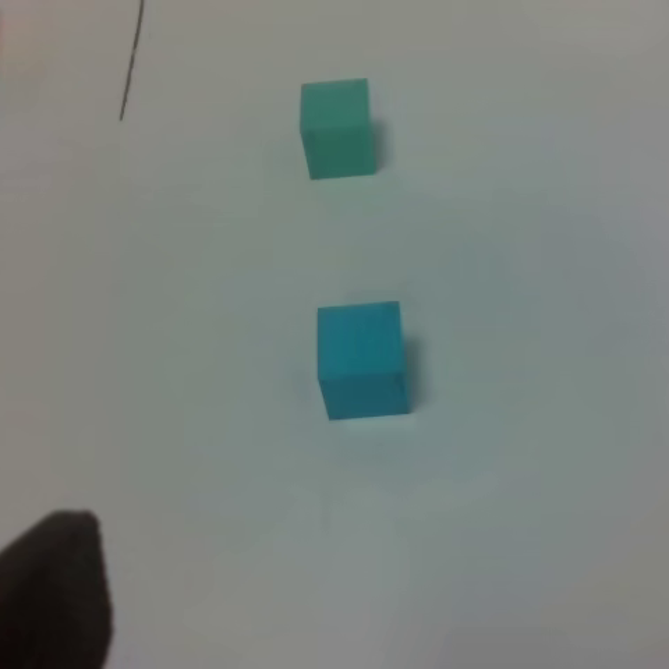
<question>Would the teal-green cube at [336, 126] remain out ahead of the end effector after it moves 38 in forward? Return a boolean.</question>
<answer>False</answer>
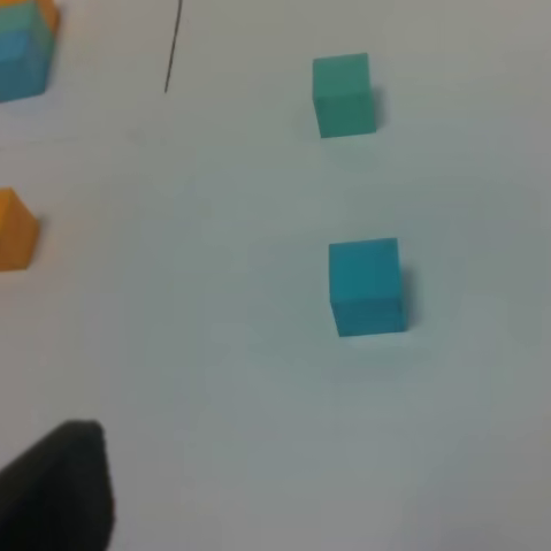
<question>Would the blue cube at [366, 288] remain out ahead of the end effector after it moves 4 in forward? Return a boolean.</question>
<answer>True</answer>
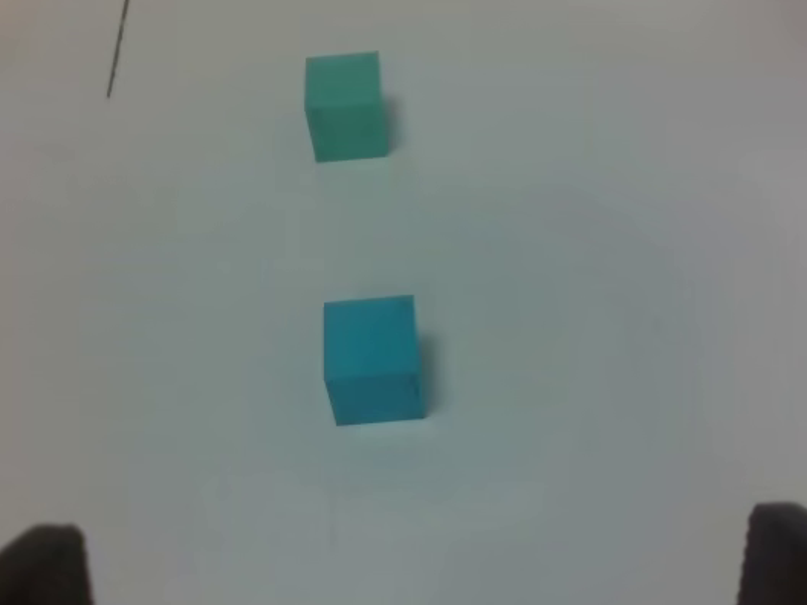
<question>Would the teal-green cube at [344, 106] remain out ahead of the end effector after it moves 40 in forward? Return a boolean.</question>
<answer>False</answer>
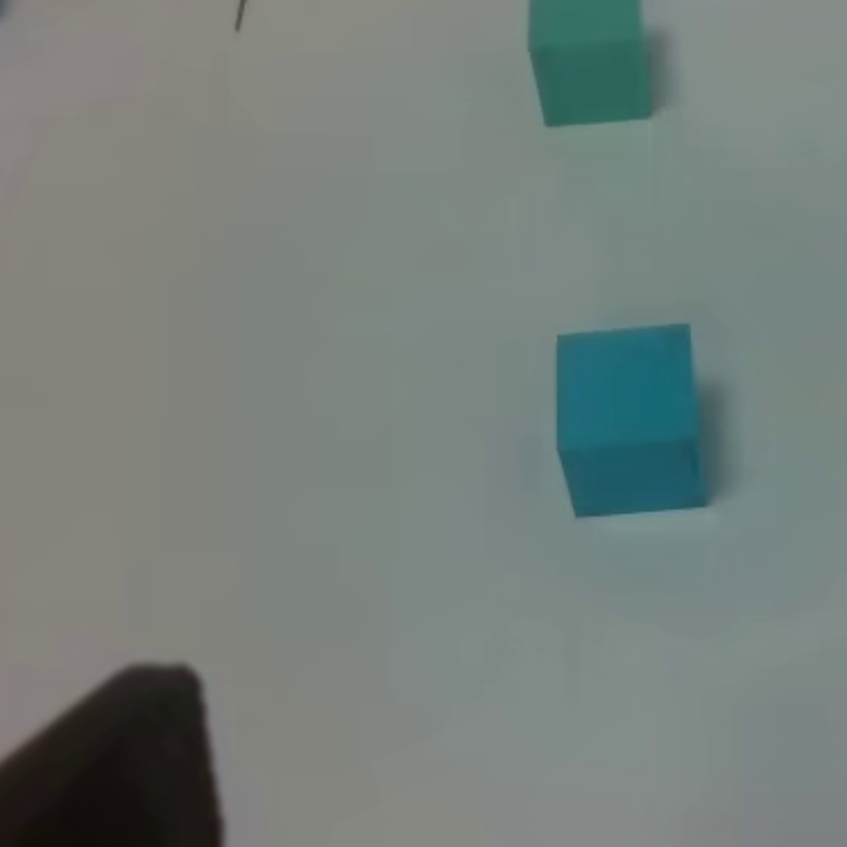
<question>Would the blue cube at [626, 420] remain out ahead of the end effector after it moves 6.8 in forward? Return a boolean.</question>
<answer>True</answer>
